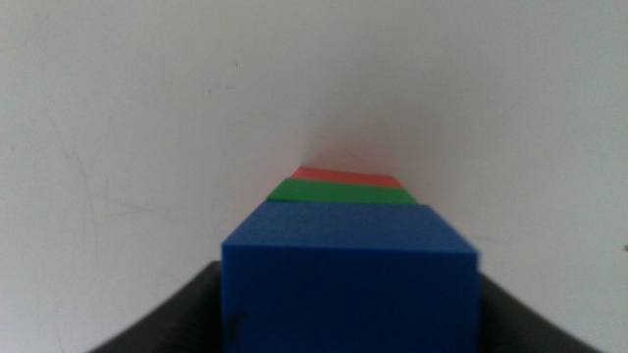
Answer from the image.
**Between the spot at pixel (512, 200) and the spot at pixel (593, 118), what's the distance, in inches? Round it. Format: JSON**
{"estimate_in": 2}

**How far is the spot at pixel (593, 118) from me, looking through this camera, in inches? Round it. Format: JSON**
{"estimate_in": 9}

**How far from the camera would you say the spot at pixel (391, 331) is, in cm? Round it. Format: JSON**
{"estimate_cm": 9}

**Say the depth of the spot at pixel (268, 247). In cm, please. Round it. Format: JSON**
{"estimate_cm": 9}

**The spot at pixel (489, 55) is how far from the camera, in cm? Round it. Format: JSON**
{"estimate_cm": 22}

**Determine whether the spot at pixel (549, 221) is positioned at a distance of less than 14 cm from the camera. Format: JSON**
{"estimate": false}

